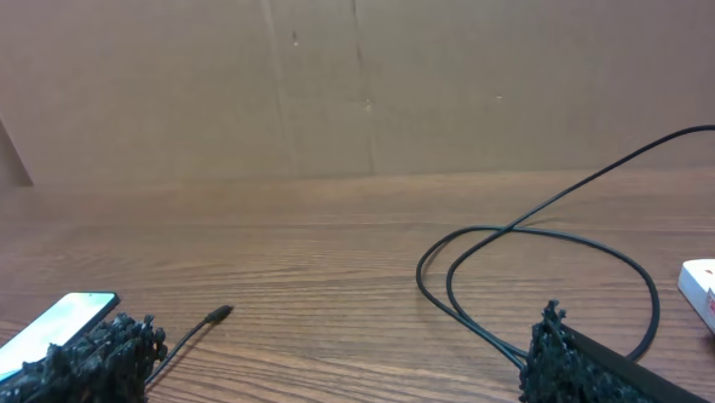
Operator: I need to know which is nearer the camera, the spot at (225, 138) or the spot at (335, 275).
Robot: the spot at (335, 275)
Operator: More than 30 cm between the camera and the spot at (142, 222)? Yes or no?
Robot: yes
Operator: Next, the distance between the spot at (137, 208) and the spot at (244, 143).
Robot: 22.0 cm
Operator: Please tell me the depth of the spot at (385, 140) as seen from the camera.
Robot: 63.0 cm
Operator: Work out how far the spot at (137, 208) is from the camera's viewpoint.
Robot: 67.4 cm
